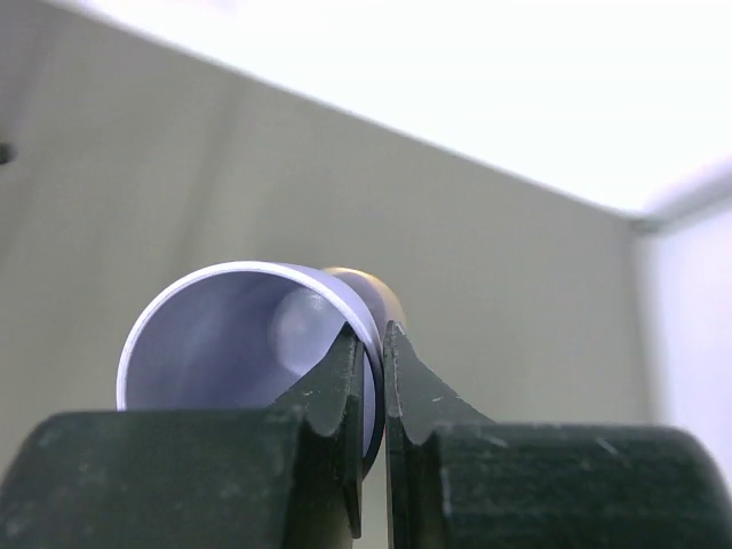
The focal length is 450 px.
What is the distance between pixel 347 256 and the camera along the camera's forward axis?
1.666 ft

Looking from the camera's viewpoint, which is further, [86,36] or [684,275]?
[684,275]

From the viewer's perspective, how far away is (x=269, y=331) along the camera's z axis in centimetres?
19.3

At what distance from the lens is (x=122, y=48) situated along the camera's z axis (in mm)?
493

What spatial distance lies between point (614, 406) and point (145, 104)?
0.673m

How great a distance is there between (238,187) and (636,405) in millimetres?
579

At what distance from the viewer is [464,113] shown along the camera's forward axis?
23.33 inches

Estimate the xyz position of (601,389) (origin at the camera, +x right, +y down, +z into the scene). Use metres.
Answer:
(0.300, 0.150, 0.581)

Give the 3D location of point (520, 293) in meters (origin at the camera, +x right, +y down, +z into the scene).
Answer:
(0.196, 0.024, 0.586)

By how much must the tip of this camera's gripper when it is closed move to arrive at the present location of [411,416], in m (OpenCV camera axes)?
(0.006, 0.004, -0.076)

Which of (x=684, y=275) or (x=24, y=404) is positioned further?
(x=684, y=275)

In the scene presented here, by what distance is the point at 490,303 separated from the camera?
56.1 cm

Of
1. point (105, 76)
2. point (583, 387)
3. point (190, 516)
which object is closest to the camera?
point (190, 516)

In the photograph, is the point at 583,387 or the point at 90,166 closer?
the point at 90,166

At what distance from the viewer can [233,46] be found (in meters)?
0.536

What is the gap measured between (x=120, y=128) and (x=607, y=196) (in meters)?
0.686

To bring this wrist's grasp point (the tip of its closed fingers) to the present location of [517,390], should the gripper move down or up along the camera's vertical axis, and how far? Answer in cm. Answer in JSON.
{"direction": "down", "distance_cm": 11.8}

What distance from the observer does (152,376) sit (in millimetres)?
141

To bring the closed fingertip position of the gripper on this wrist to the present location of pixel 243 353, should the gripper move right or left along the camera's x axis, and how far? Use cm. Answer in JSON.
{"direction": "left", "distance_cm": 5.3}

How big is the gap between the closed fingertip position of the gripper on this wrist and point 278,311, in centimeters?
6.0

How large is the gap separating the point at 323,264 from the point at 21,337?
277mm

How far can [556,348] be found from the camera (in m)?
0.576

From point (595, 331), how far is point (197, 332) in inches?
23.24

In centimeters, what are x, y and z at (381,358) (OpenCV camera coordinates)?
(0.2, 2.0, 10.9)

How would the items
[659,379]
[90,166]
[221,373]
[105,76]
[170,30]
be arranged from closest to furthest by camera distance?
[221,373] < [90,166] < [105,76] < [170,30] < [659,379]

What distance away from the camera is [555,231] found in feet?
2.139

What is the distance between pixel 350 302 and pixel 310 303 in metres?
0.061
